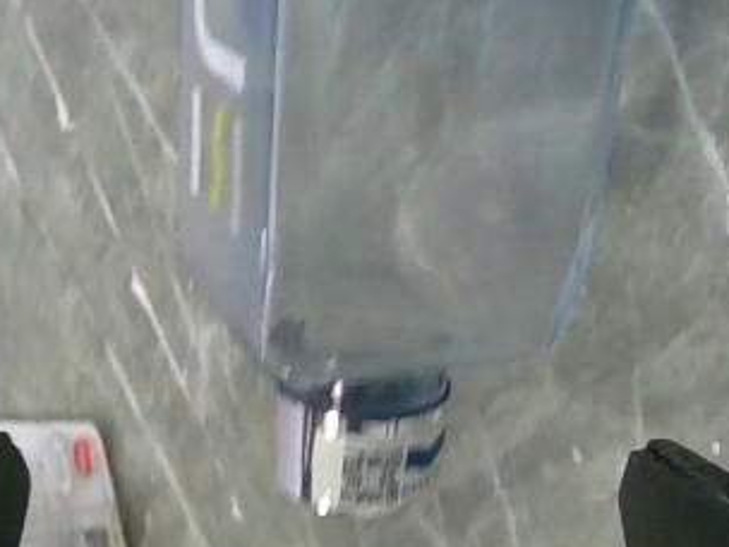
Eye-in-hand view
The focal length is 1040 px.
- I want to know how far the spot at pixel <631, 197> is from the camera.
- Roughly 20.2 centimeters
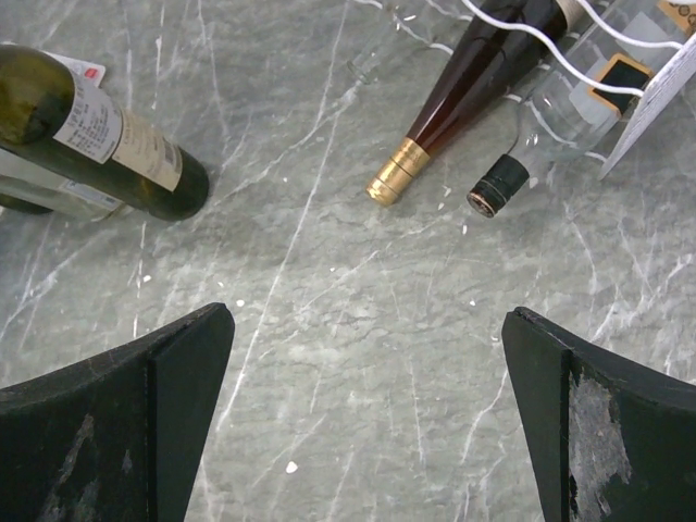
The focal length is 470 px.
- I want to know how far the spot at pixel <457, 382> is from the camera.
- Roughly 39.9 centimeters
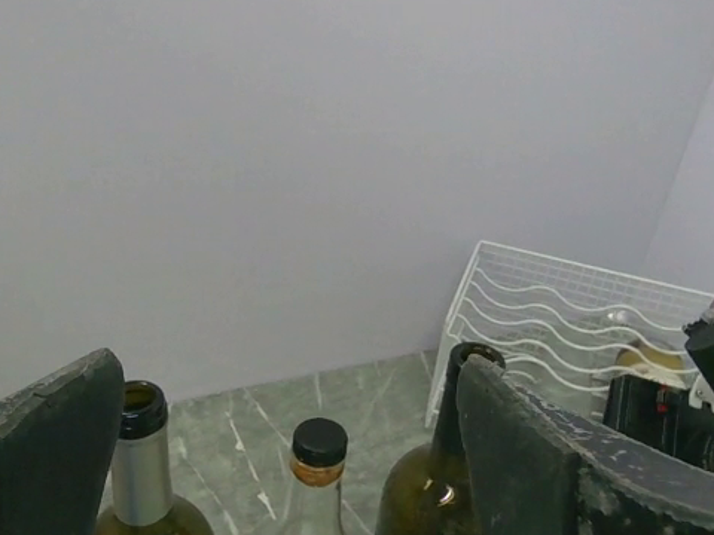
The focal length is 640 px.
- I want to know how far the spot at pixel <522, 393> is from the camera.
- Roughly 11.7 centimeters
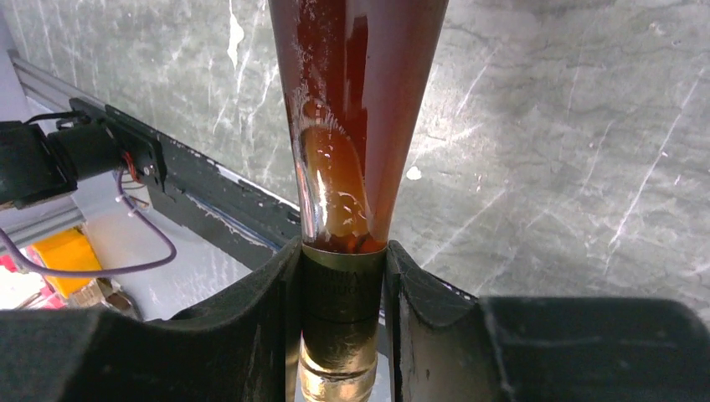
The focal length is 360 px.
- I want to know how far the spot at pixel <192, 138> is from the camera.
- Roughly 37.5 centimeters
